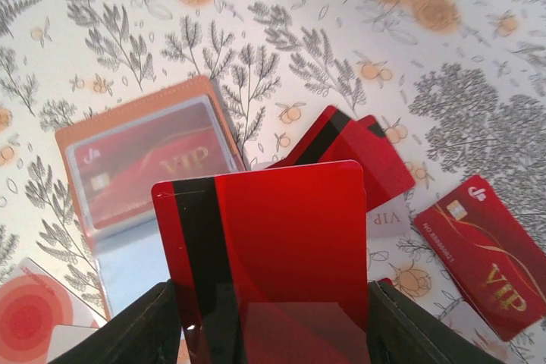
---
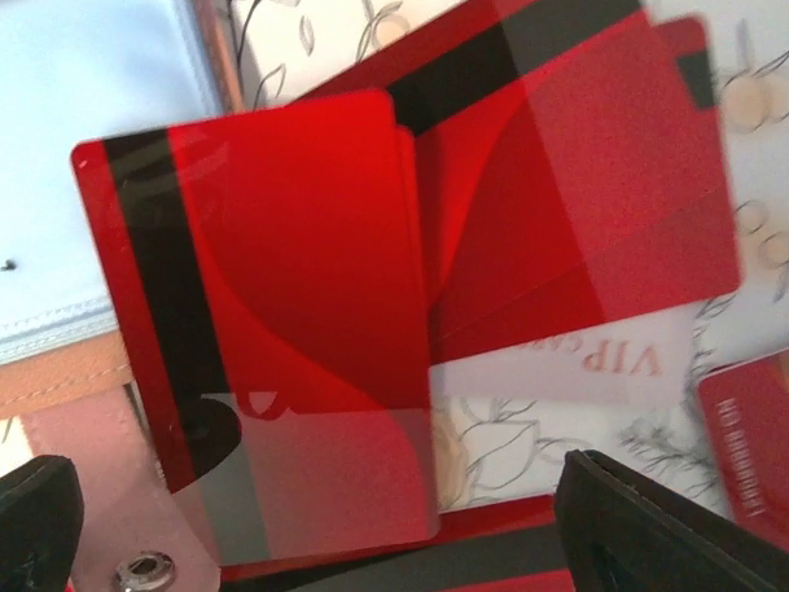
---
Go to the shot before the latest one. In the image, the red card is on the right.
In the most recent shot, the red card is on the left.
